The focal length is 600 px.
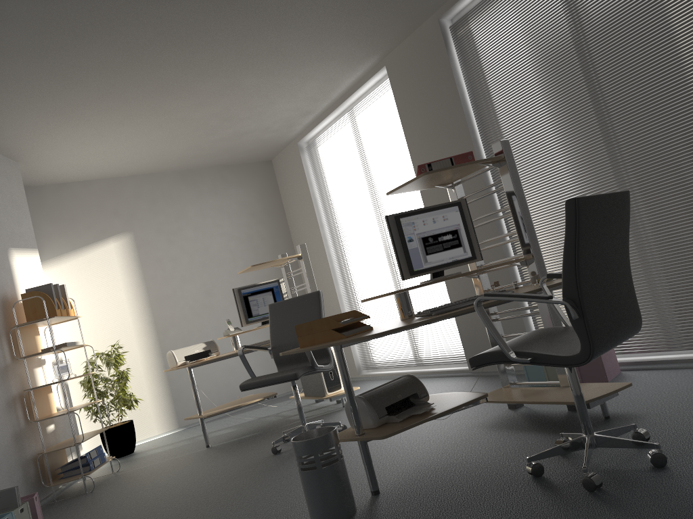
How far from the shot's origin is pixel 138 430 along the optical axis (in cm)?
653

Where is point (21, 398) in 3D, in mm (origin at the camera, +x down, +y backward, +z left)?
(1089, -4701, 2547)

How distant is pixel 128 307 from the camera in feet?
22.1

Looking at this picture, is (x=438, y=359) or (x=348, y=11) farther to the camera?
(x=438, y=359)

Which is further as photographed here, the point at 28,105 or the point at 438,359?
the point at 438,359

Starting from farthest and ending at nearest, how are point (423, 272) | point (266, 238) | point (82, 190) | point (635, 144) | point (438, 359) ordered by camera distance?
point (266, 238), point (82, 190), point (438, 359), point (635, 144), point (423, 272)

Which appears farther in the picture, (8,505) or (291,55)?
(291,55)

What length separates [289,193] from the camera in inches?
302

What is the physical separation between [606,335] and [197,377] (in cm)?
554

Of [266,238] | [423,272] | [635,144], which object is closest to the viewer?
[423,272]

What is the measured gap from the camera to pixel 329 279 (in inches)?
283

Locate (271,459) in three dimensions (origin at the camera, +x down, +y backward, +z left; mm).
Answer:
(1361, -4085, 514)

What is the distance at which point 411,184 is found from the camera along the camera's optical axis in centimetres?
344

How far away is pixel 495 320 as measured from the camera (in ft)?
12.3

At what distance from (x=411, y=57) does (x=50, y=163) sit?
368 cm

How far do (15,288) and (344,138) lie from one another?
3470 millimetres

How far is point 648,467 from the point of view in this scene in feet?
7.42

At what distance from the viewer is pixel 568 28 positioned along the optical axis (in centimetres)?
395

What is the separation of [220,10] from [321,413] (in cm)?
339

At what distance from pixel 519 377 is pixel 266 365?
11.8 ft

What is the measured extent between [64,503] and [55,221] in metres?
3.25

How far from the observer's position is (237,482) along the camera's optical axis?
12.1 ft

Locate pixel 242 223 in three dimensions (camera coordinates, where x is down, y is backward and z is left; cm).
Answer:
(-46, -758, 131)
